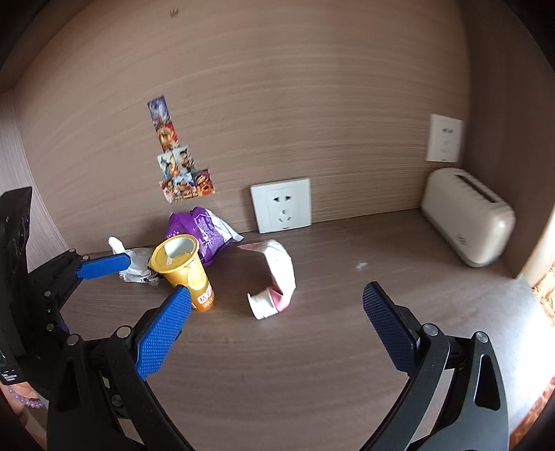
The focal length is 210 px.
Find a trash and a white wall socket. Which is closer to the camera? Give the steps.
Trash: pixel (272, 301), depth ~ 21.1 cm
White wall socket: pixel (282, 204), depth ~ 31.8 cm
Depths: 21.1 < 31.8
Closer to the camera: trash
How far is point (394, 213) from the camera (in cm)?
34.6
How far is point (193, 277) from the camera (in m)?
0.208
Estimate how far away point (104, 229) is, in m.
0.329
